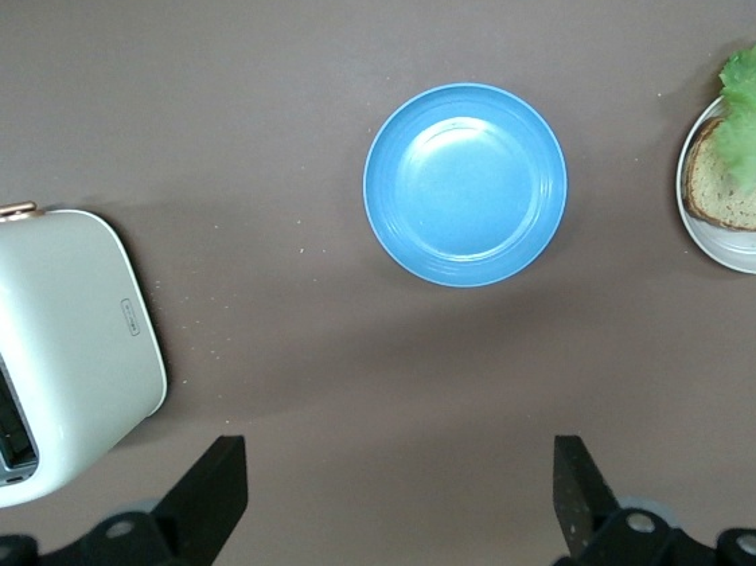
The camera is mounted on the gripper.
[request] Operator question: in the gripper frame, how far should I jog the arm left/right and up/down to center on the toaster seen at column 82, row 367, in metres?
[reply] The gripper should go 0.285 metres left and 0.061 metres down.
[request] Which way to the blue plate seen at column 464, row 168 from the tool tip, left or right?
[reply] The answer is right.
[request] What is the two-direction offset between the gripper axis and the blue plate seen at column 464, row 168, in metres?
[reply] Move 0.040 metres right and 0.110 metres up.
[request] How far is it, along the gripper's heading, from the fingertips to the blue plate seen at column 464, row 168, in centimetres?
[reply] Around 36.8 centimetres forward.
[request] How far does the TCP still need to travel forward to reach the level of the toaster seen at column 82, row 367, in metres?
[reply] Approx. 0.263 metres.
